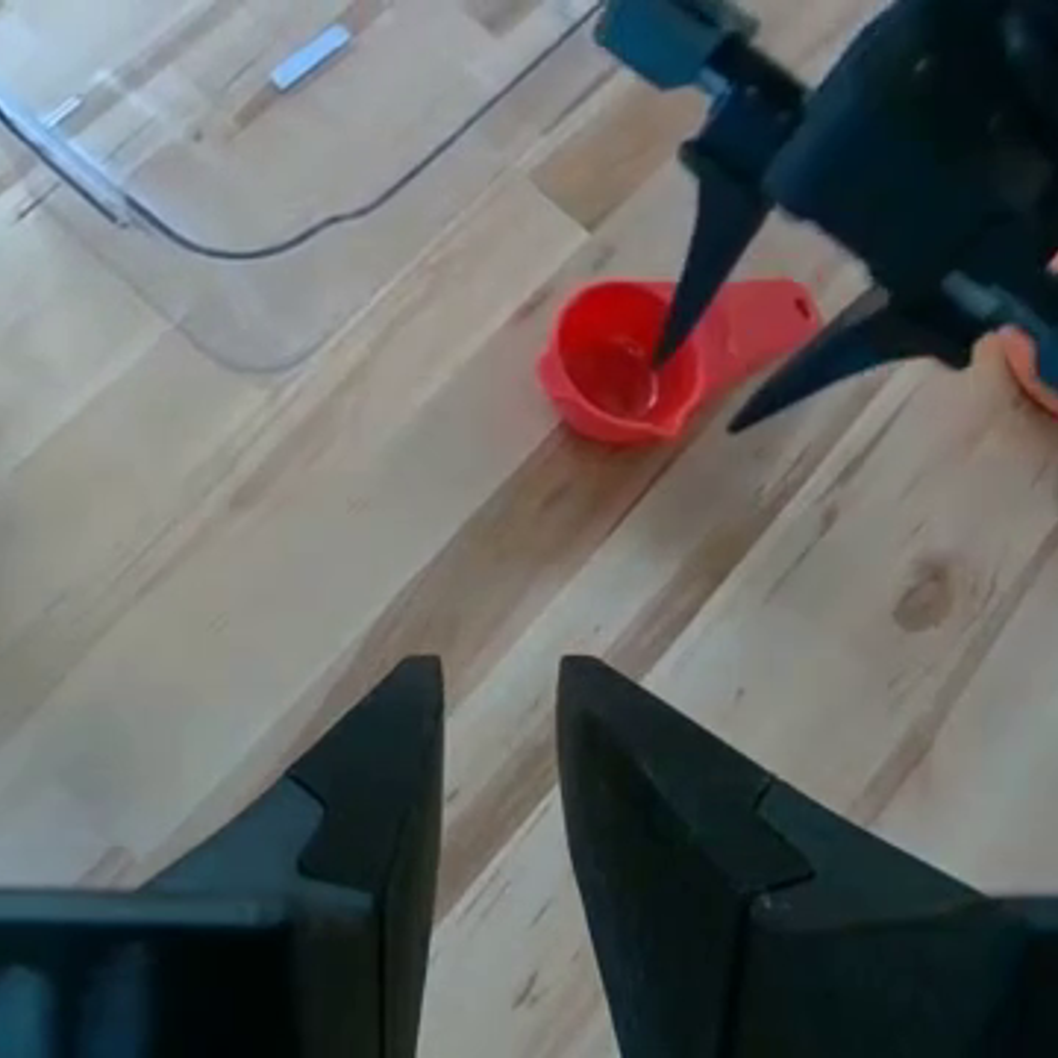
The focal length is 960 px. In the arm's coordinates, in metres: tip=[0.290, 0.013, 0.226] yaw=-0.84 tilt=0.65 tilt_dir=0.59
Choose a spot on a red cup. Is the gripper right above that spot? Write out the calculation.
Red cup: pixel (624, 401)
Going straight down, the gripper lands at: (381, 786)
Gap right in the image ≈ 0.093 m
Gap up in the image ≈ 0.147 m
Image right, in the arm's axes = (cos(yaw), sin(yaw)) = (cos(-0.84), sin(-0.84)) = (0.667, -0.745)
Image up, in the arm's axes = (-sin(yaw), cos(yaw)) = (0.745, 0.667)
Move = gap right × image right + gap up × image up = 0.093 × (0.667, -0.745) + 0.147 × (0.745, 0.667) = (0.172, 0.029) m
New position = tip + move = (0.290, 0.013) + (0.172, 0.029) = (0.462, 0.042) m
Distance to move = √(0.172² + 0.029²) = 0.174 m
Lined up (within 0.02 m)? 0.174 ≥ 0.02, so no
